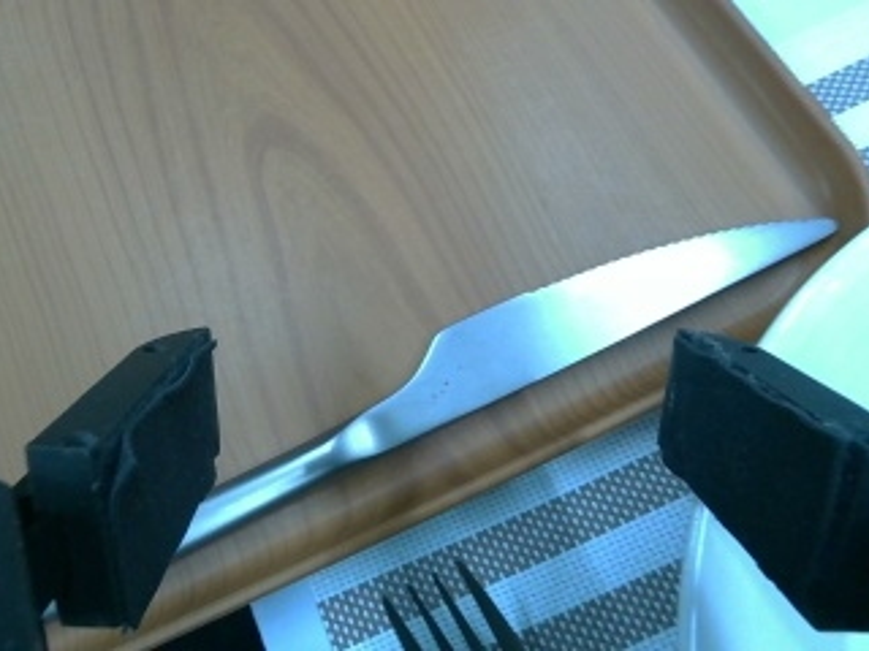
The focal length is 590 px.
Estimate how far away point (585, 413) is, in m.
0.133
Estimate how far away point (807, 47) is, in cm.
16.1
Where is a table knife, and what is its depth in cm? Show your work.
Location: (574, 332)
Endpoints: (473, 315), (509, 390)
Span in the image = √((509 - 473)² + (390 - 315)²) = 83 px
Actual span ≈ 2.0 cm
Distance = focal length · actual span / span in the image = 590 · 2.0 / 83 = 14.2 cm
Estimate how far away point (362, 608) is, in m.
0.136
